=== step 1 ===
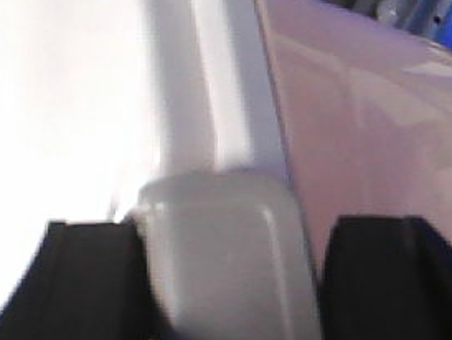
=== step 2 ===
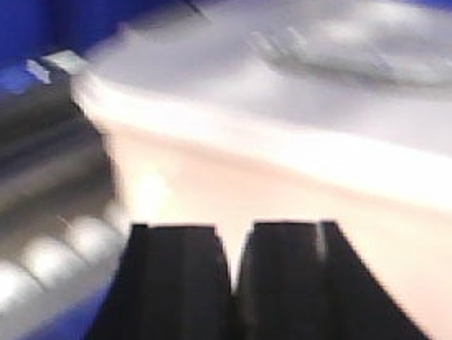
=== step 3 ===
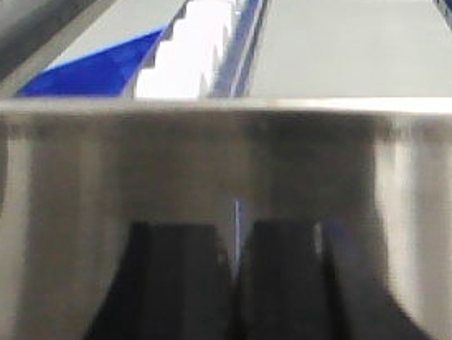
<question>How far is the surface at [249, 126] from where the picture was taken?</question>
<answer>Measured from the camera, the surface at [249, 126] is 17.1 cm away.</answer>
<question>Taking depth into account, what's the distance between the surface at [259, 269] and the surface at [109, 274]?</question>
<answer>The Euclidean distance from the surface at [259, 269] to the surface at [109, 274] measures 8.8 cm.</answer>
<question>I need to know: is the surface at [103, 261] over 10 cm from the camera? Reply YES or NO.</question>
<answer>YES</answer>
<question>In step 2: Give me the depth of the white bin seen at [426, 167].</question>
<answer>Seen from the camera, the white bin seen at [426, 167] lies at a depth of 35.1 cm.</answer>
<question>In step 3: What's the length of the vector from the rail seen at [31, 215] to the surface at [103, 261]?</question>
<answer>A straight line from the rail seen at [31, 215] to the surface at [103, 261] would be 1.9 cm long.</answer>
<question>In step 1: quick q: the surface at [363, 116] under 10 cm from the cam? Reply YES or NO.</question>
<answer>NO</answer>
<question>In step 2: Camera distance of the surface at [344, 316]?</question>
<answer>Along the camera's viewing axis, the surface at [344, 316] is 9.5 cm out.</answer>
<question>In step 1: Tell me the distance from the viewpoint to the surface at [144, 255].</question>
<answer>From where the picture was taken, the surface at [144, 255] is about 10.7 cm away.</answer>
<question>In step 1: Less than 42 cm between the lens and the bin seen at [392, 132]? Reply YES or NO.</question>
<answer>YES</answer>
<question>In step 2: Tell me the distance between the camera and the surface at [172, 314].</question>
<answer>From where the picture was taken, the surface at [172, 314] is about 9.7 cm away.</answer>
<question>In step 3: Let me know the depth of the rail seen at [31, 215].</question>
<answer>The rail seen at [31, 215] has a depth from the camera of 18.2 cm.</answer>
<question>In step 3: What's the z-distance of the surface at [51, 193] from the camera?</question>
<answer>The surface at [51, 193] appears at a camera distance of 18.0 cm.</answer>
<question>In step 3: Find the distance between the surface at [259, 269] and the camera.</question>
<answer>Judging by eye, the surface at [259, 269] is 10.4 cm from the camera.</answer>
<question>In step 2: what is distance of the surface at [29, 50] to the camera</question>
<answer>The scene depth at the surface at [29, 50] is 88.4 cm.</answer>
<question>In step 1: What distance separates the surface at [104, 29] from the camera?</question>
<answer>The surface at [104, 29] lies at roughly 14.3 cm from the camera.</answer>
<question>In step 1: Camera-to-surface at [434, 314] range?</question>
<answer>In camera coordinates, the surface at [434, 314] has a depth of 9.4 cm.</answer>
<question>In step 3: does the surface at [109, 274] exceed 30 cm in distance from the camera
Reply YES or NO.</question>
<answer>NO</answer>
